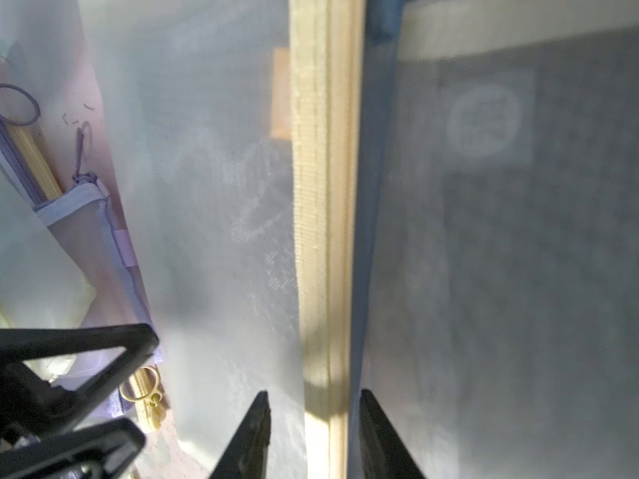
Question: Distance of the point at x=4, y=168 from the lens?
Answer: About 165 millimetres.

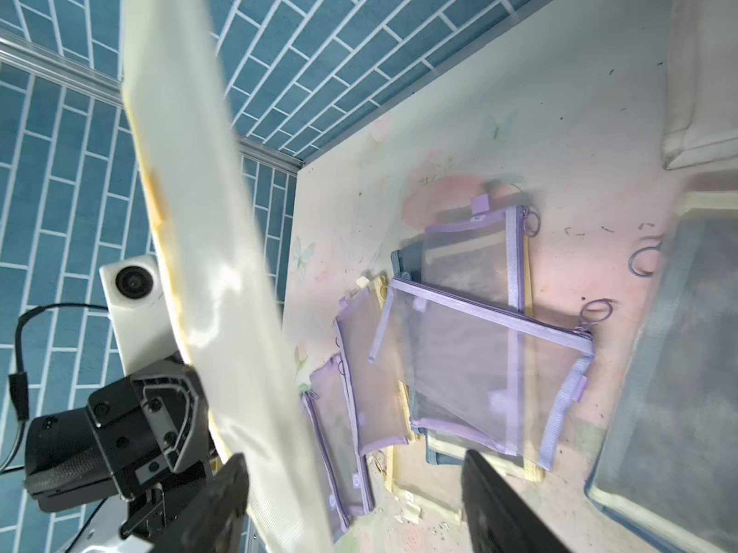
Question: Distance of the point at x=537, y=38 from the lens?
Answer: About 371 millimetres.

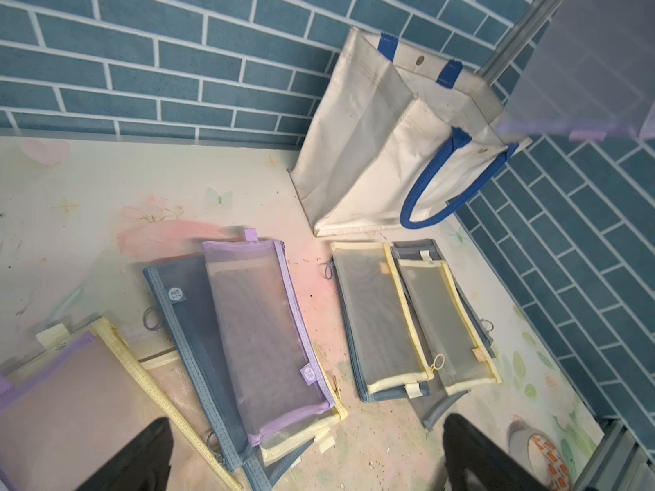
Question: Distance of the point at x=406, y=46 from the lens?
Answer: About 446 millimetres.

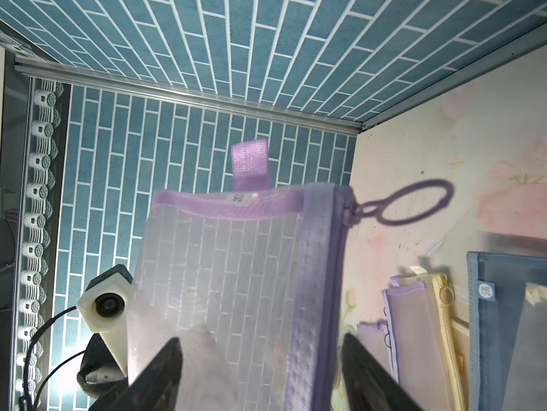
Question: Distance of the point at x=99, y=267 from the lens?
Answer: About 623 millimetres.

